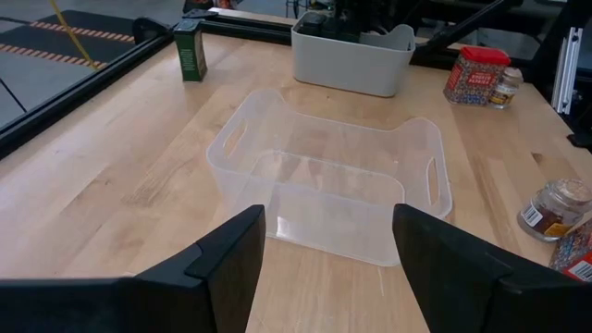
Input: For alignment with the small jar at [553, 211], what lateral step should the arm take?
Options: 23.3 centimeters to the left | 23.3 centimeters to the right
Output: 23.3 centimeters to the right
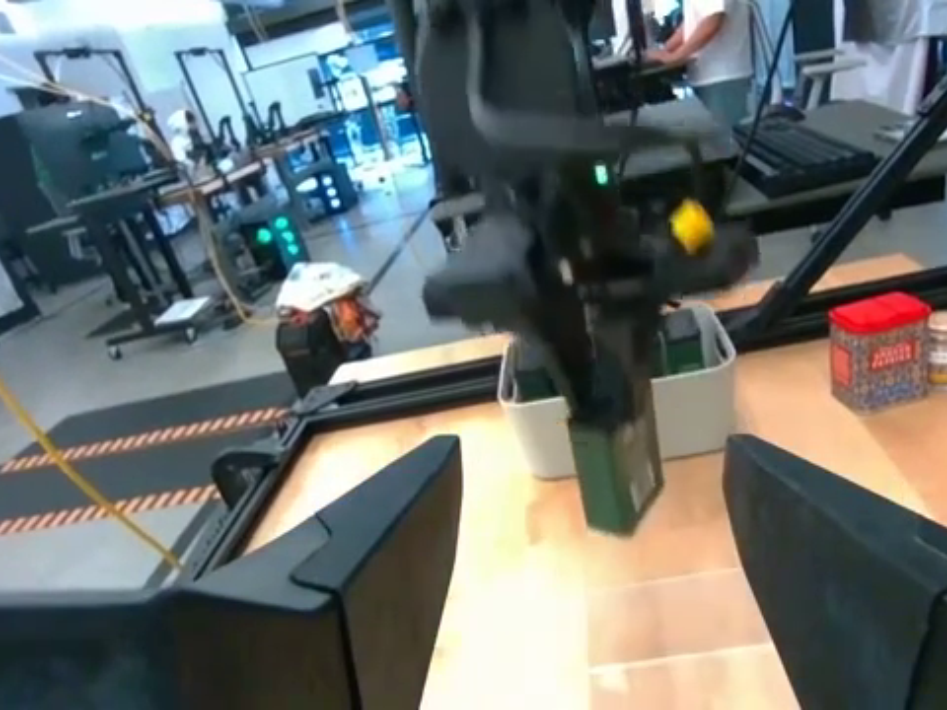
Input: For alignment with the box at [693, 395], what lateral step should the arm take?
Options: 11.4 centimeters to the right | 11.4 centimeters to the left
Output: 11.4 centimeters to the right
